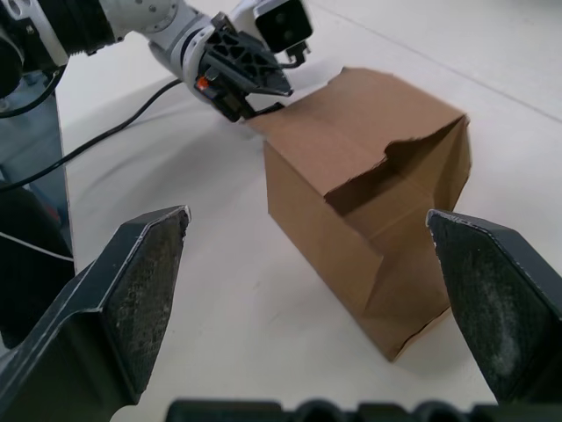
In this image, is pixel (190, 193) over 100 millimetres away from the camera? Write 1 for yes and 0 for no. 1
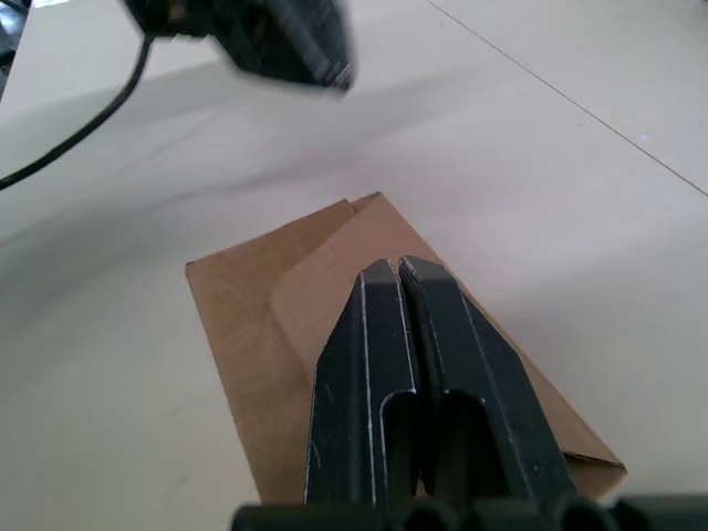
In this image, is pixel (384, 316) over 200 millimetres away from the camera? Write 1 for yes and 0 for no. 0
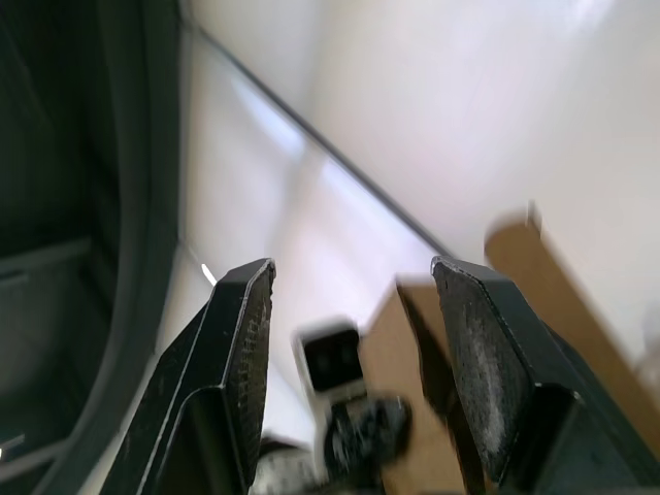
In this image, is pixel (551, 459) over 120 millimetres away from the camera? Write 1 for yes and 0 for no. 0
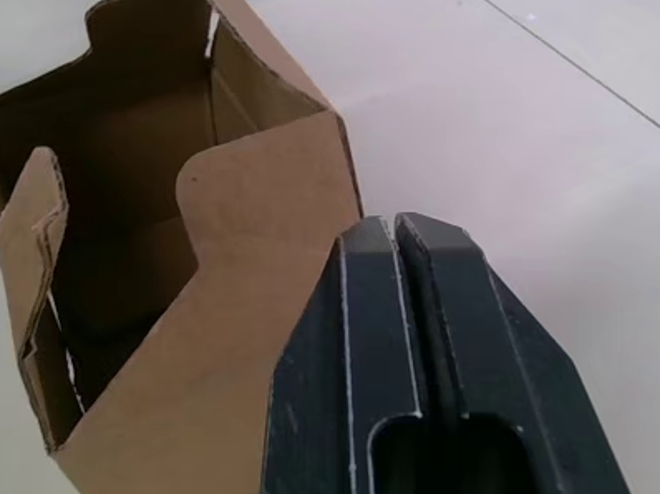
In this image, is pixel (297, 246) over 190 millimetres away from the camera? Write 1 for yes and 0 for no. 0
